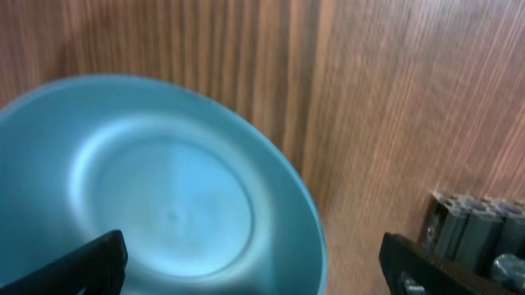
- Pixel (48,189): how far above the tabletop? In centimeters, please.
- 2.4 centimetres.
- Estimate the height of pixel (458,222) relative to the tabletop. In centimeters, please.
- 1.6 centimetres.
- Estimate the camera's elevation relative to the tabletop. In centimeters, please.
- 15.8 centimetres.
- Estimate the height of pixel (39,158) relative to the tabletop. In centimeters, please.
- 2.5 centimetres.
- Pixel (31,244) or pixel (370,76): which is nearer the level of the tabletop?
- Pixel (370,76).
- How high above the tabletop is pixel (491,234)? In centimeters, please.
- 1.9 centimetres.
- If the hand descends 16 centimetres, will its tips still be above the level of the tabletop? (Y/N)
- N.
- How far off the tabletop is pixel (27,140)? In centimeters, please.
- 2.8 centimetres.
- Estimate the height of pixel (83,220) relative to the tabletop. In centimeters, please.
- 1.6 centimetres.
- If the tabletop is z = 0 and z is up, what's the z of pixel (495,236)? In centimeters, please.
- 1.8 centimetres.
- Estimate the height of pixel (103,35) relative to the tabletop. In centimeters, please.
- 0.0 centimetres.
